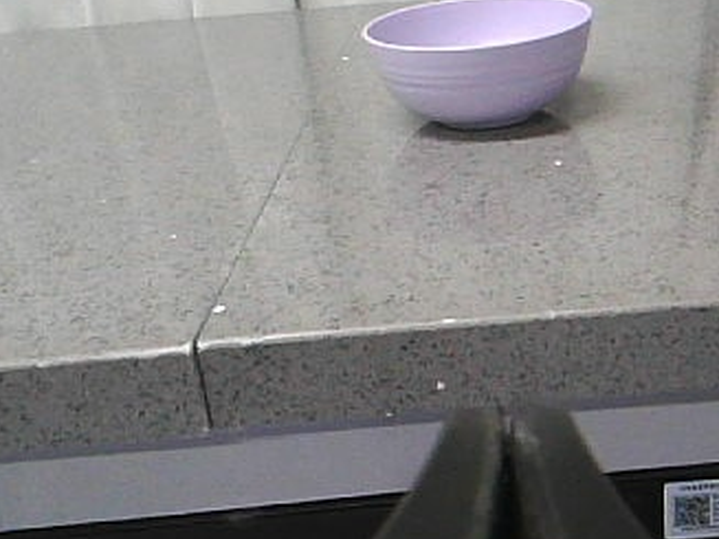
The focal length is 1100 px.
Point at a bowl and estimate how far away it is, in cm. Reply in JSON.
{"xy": [482, 62], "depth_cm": 57.8}
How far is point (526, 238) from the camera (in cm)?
48.4
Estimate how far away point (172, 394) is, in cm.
42.2
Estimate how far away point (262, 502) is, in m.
0.465
